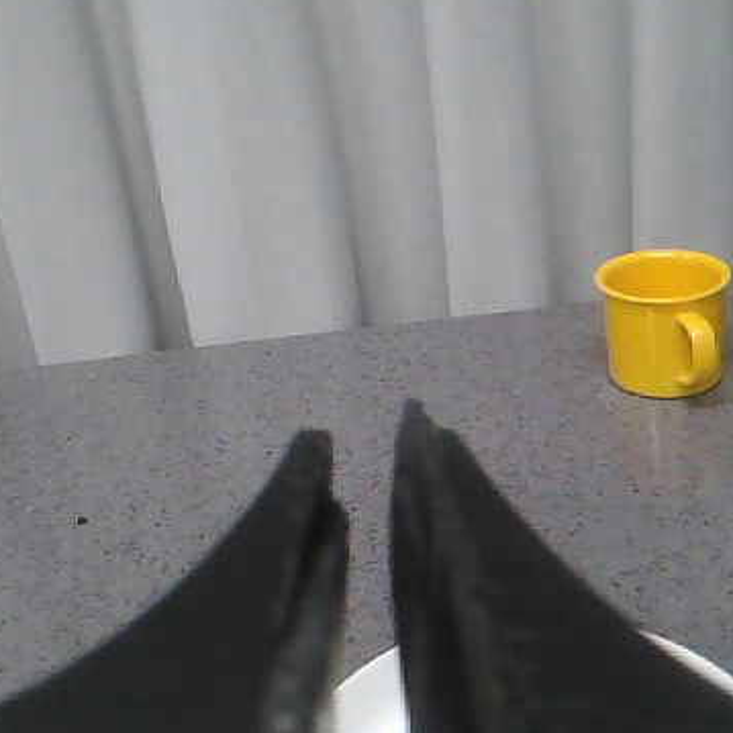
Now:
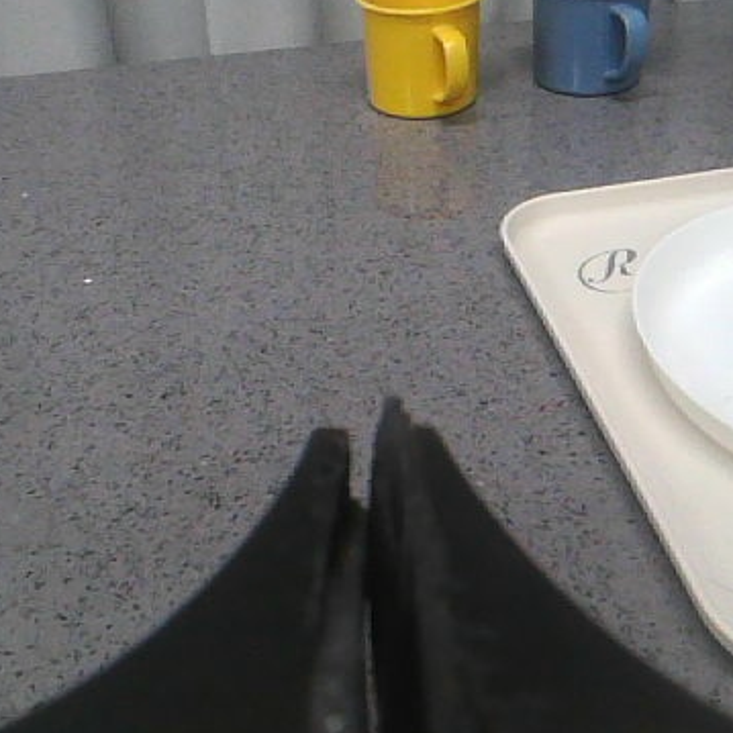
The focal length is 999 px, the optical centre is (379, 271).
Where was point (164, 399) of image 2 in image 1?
hidden
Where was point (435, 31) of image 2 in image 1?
[680, 319]
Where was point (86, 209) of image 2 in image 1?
[342, 491]
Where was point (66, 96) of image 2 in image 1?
[320, 361]
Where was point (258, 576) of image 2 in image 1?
on the gripper
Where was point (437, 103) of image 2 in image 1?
[684, 386]
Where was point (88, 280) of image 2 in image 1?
hidden
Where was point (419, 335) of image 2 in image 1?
hidden
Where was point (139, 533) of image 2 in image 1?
out of view
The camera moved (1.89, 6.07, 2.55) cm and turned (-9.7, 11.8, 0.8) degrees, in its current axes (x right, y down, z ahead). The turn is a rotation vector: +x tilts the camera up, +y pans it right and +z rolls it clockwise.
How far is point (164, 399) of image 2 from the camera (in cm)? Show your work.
In image 1: hidden, so can't triangulate
Depth: about 38.1 cm
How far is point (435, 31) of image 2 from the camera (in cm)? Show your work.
In image 1: (680, 319)
Lens distortion: small
Corrected for the turn = (680, 319) rotated by (9.7, -11.8, -0.8) degrees = (466, 147)
Shift in y = 147 - 31 = 116 px
Pixels from centre = 147 - 271 = -124 px
Depth = (focal length * move down - pixels from centre * move ahead) / shift = (999 * 6.07 - (-124) * 2.55) / 116 = (6063.93 - (-316.2)) / 116 = 6380.13 / 116 = 55.0 cm
